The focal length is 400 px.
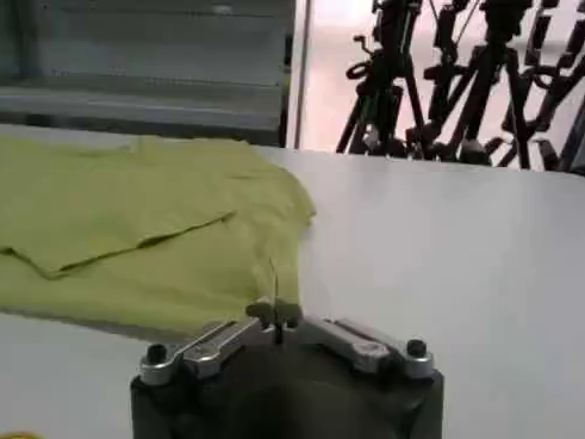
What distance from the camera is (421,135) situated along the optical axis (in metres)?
1.06

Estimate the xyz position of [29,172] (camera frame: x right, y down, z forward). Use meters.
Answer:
(-0.287, -0.051, 0.409)

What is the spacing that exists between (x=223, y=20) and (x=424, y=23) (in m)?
0.63

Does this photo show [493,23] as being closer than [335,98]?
Yes

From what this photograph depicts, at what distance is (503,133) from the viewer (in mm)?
1247

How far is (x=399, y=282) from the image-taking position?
0.28m

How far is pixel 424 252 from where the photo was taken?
325 millimetres

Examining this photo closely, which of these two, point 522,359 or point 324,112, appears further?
point 324,112

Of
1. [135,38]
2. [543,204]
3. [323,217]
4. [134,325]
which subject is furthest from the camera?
[135,38]

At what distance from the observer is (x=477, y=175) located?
50.0 cm

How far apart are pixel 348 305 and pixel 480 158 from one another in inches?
40.45

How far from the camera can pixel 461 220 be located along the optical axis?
15.12 inches

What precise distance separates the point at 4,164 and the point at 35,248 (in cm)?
22.0

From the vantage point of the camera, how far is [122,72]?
1.31 m

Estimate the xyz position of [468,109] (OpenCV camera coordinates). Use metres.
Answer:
(0.457, -0.286, 1.064)

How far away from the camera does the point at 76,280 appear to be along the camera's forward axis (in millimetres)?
249

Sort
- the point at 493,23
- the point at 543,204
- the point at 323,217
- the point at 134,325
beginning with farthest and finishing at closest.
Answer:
1. the point at 493,23
2. the point at 543,204
3. the point at 323,217
4. the point at 134,325

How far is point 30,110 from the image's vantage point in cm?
102.0

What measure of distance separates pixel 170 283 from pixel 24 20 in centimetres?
144.5

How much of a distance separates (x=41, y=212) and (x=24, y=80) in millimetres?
1206

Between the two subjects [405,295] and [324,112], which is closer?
[405,295]

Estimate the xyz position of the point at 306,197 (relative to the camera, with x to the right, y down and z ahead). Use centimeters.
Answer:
(1.3, -2.2, 39.4)

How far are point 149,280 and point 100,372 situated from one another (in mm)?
76
